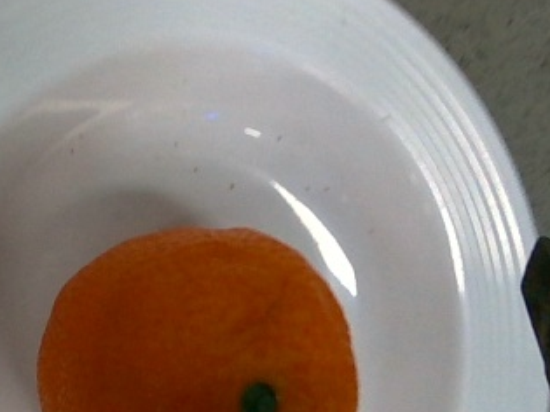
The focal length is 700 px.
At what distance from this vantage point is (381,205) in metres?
0.216

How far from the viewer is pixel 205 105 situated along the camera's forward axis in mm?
197

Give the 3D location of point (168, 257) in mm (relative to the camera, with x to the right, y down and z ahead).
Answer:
(-22, 11, 147)

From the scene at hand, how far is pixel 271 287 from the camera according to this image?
0.146 m

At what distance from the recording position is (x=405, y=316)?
0.220 meters

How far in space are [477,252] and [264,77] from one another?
0.269ft

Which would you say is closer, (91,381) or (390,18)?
(91,381)

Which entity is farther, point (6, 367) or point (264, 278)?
point (6, 367)

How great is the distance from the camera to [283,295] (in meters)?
0.146

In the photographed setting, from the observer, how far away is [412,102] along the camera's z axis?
21.4 centimetres

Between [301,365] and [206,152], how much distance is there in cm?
8.0

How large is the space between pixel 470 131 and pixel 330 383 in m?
0.106

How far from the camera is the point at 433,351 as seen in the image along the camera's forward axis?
0.218 m

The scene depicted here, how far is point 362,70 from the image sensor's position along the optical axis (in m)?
0.210

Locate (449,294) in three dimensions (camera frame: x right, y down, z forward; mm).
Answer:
(50, 25, 218)

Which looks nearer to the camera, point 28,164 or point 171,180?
point 28,164

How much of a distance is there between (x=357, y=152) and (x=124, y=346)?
10.5 centimetres

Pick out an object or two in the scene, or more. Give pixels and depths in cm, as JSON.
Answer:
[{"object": "plate", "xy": [442, 159], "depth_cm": 21.7}, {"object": "orange", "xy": [198, 383], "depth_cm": 13.2}]
